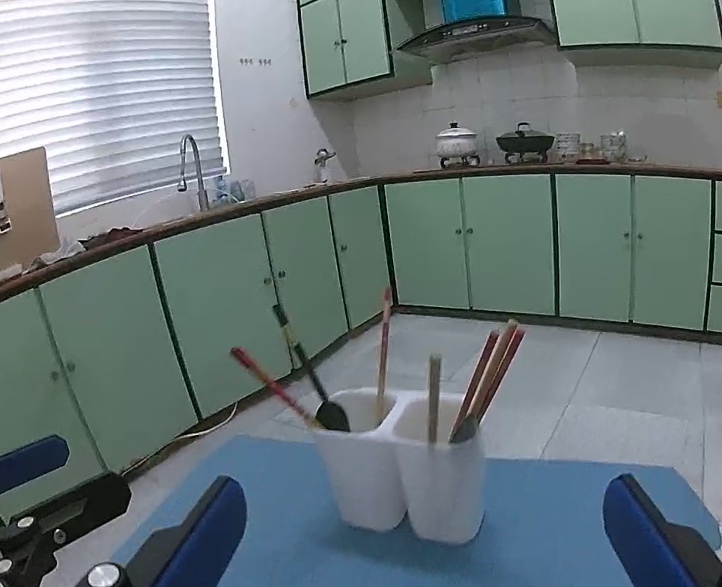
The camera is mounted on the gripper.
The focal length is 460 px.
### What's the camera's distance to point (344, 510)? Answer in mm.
412 mm

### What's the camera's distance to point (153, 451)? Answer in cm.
144.4 cm

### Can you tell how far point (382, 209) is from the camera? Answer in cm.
247.2 cm

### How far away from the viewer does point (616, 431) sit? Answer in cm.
120.9 cm

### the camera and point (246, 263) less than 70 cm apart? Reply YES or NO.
NO

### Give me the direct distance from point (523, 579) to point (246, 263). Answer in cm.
158.6 cm

